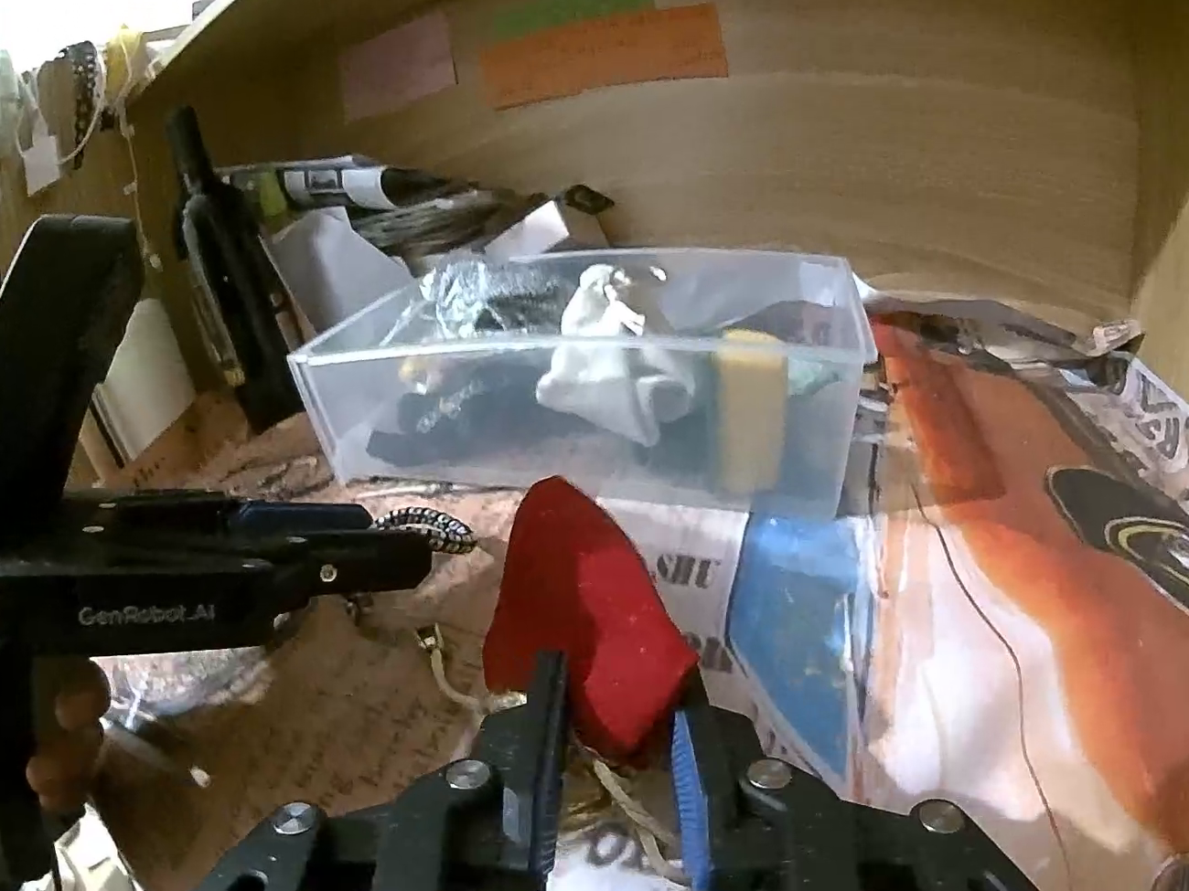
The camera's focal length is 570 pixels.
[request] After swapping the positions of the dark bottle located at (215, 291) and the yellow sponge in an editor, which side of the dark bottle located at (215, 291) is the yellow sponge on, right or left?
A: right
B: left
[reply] B
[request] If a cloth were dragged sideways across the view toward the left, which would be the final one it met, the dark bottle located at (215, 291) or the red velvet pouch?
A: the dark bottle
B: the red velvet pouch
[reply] A
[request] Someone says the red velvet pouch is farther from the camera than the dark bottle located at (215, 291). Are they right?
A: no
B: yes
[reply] A
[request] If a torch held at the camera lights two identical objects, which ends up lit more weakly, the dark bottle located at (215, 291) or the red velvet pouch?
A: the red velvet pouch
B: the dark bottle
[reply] B
